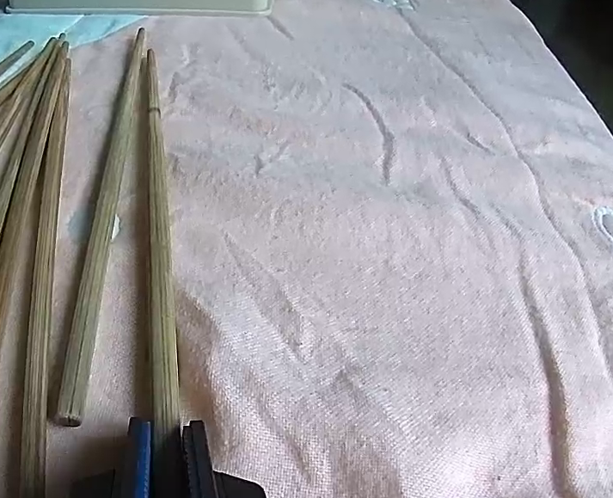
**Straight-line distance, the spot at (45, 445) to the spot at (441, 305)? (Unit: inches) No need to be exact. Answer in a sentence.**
The distance of the spot at (45, 445) from the spot at (441, 305) is about 5 inches.

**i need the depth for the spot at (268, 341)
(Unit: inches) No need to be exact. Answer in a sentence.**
Relative to the camera, the spot at (268, 341) sits at a depth of 6 inches.

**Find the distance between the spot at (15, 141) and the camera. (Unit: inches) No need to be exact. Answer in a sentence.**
In this image, the depth of the spot at (15, 141) is roughly 8 inches.

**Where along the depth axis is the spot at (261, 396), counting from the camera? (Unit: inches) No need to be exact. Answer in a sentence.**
The photo places the spot at (261, 396) at a depth of 5 inches.

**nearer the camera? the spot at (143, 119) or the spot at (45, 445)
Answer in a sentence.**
For the spot at (143, 119) versus the spot at (45, 445), closer to the camera is the spot at (45, 445).

